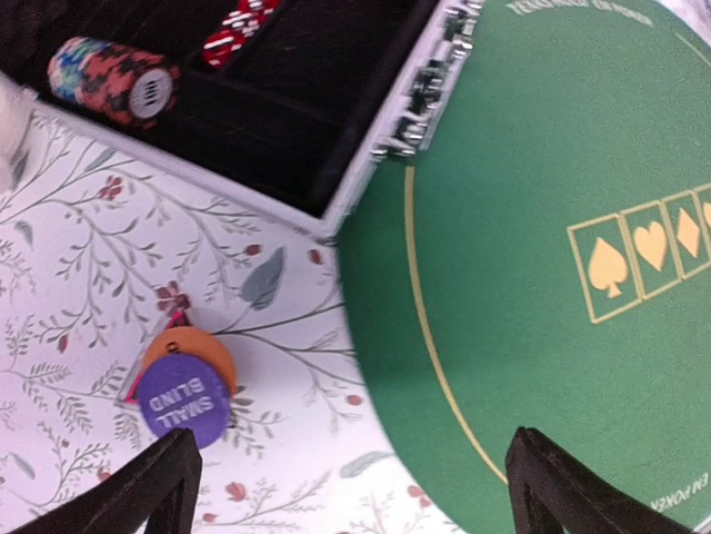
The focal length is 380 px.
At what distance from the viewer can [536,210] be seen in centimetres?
18.7

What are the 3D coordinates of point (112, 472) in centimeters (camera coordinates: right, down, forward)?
(-13.5, 11.8, 16.1)

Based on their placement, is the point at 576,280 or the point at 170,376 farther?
the point at 576,280

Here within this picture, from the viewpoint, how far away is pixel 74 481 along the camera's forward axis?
15.8 cm

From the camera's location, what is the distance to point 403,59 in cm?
14.9

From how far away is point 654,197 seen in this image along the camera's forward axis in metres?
0.193

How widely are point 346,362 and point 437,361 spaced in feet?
0.143

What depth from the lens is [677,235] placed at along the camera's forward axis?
19.0cm

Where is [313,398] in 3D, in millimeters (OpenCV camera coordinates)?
(-19, 65, 172)

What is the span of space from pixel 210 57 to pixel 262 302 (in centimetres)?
13.0

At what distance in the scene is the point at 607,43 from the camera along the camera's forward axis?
8.20 inches

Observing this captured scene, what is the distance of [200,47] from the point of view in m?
0.168

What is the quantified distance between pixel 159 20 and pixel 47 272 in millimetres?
170

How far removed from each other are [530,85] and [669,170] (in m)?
0.122

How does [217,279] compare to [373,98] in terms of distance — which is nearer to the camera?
[373,98]

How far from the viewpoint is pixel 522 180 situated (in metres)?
0.189

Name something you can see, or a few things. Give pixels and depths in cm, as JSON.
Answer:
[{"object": "open dark case", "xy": [278, 122], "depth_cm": 16.8}, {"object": "floral counter", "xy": [67, 334], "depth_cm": 17.0}, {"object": "orange disc", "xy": [206, 347], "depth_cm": 16.0}]

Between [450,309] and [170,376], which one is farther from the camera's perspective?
[450,309]
